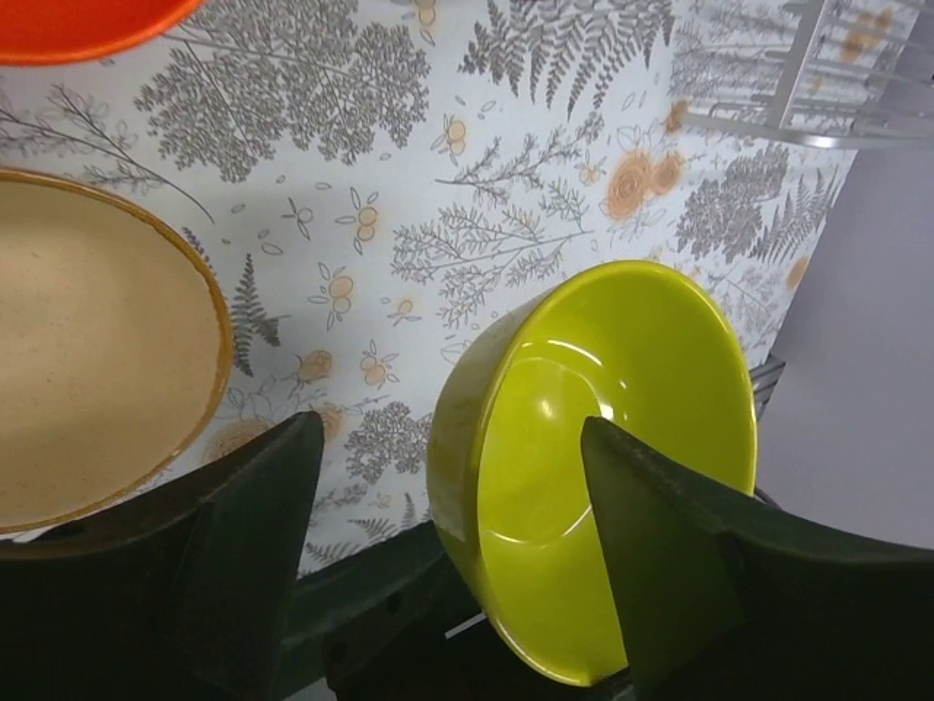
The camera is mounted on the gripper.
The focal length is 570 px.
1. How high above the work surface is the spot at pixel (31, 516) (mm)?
62 millimetres.
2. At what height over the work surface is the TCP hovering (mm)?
143 millimetres.
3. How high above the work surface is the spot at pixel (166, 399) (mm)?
51 millimetres.
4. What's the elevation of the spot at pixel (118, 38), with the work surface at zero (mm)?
82 millimetres.
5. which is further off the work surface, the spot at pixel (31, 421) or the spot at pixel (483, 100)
The spot at pixel (31, 421).
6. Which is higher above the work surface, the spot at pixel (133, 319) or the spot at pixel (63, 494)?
The spot at pixel (63, 494).
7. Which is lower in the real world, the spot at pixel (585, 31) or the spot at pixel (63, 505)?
The spot at pixel (585, 31).
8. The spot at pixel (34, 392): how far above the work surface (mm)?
18 millimetres.
